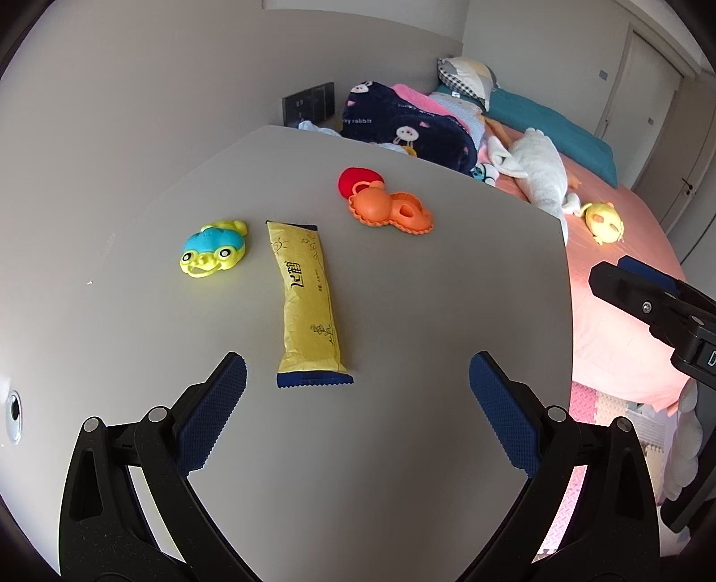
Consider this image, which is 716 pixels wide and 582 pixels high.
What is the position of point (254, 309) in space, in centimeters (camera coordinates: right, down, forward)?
(-7.7, 1.8, 19.4)

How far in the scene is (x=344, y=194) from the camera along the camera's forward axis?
272 millimetres

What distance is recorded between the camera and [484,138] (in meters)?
0.870

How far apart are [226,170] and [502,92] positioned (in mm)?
1889

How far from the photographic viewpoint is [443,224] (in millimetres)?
267

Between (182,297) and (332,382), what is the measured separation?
0.467ft

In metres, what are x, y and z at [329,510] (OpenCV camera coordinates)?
(-0.017, 0.129, 0.119)

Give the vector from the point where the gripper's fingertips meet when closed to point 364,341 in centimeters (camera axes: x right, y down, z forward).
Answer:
(0.4, 0.4, 5.7)

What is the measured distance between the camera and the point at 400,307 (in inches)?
8.09

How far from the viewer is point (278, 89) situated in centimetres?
38.0

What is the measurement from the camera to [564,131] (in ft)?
3.939

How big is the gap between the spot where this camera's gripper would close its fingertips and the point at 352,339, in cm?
5.7

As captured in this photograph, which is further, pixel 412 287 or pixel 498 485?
pixel 412 287

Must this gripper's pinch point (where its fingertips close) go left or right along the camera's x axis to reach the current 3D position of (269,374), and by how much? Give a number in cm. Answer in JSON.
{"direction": "left", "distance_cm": 5.8}

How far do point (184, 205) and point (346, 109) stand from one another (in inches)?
16.57

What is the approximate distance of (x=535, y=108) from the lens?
1.258 metres

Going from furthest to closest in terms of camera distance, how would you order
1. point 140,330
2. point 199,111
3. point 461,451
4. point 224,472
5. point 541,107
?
point 541,107 → point 199,111 → point 140,330 → point 461,451 → point 224,472

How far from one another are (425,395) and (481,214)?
216 millimetres

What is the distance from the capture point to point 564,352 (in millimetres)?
189

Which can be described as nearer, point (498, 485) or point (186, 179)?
point (498, 485)

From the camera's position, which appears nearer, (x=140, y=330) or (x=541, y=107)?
(x=140, y=330)

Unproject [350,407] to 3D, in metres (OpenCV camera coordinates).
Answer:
(-0.006, 0.076, 0.159)

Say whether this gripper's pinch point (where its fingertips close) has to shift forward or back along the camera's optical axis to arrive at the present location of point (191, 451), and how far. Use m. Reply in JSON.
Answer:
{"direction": "back", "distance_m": 0.072}

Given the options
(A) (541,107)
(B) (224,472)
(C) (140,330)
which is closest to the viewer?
(B) (224,472)

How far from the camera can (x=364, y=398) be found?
6.43 inches

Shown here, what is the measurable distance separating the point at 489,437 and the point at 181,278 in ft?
0.888

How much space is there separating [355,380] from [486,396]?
0.318ft
